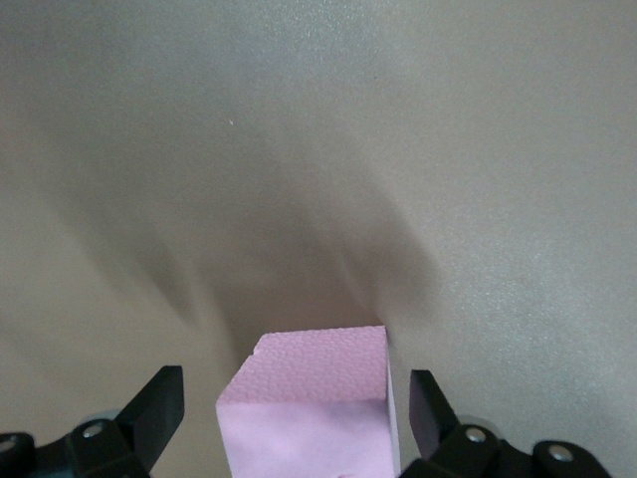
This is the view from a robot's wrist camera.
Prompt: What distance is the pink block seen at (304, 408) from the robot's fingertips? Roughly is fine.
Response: about 4 cm

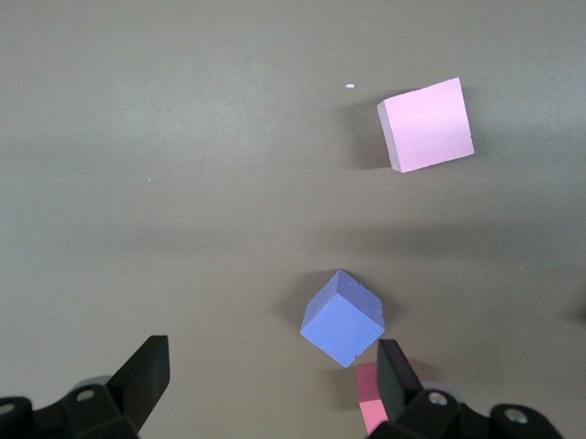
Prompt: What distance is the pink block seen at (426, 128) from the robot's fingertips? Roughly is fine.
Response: about 22 cm

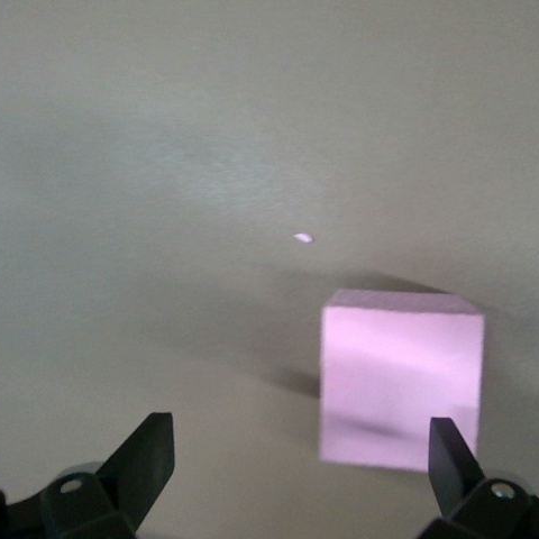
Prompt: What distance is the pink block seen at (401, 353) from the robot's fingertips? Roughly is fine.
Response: about 5 cm

